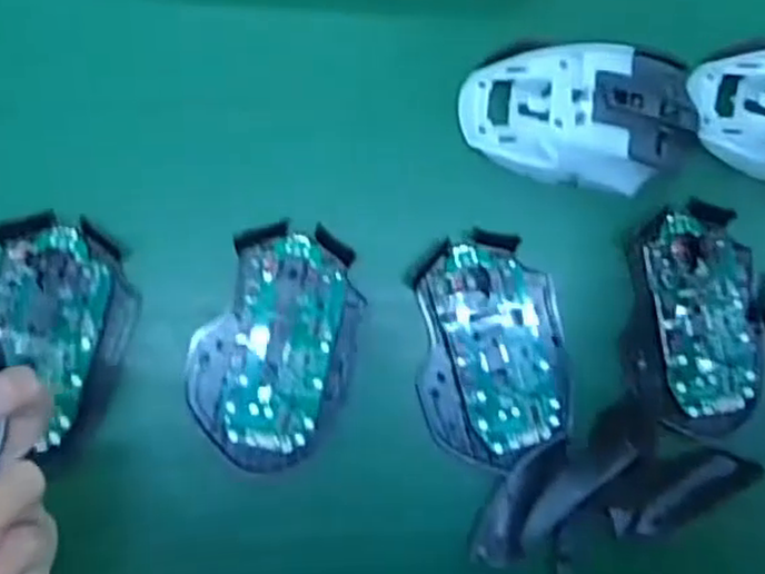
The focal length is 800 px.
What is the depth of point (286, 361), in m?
0.38
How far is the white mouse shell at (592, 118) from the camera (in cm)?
39.0
